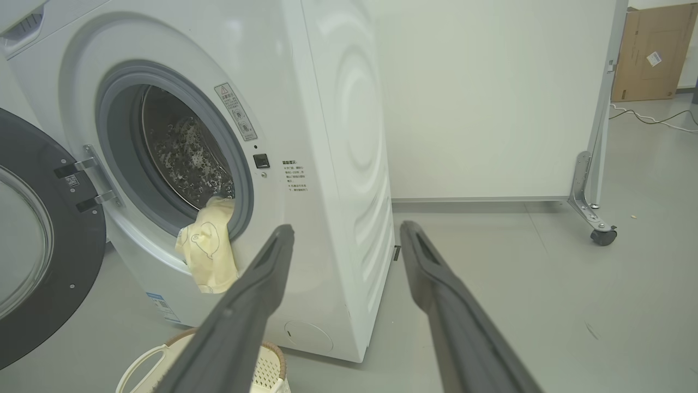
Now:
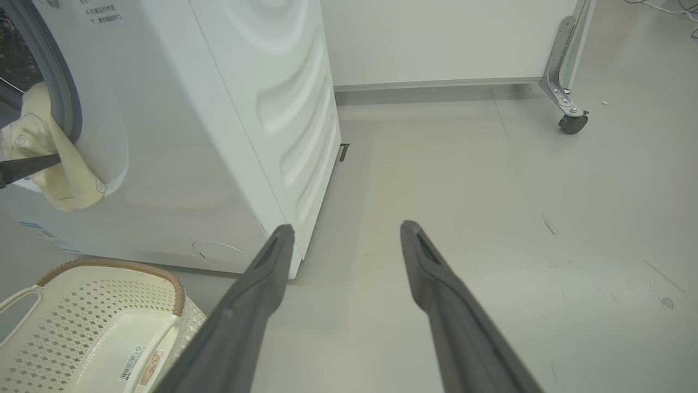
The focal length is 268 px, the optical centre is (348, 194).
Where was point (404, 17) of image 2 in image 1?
[446, 152]
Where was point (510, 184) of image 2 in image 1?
[550, 291]
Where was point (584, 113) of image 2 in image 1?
[612, 228]
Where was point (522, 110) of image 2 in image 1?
[555, 223]
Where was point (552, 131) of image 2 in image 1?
[585, 243]
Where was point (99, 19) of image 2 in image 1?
[294, 189]
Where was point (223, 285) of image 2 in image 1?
[299, 364]
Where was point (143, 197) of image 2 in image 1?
hidden
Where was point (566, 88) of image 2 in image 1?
[594, 204]
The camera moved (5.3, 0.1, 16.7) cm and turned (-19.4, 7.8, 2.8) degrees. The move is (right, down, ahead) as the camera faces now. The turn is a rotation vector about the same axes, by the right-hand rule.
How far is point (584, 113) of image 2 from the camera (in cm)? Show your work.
In image 1: (612, 228)
Lens distortion: too large to triangulate
Estimated depth ≈ 68.6 cm
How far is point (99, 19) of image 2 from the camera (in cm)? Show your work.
In image 1: (294, 189)
Lens distortion: too large to triangulate
Estimated depth ≈ 18.8 cm
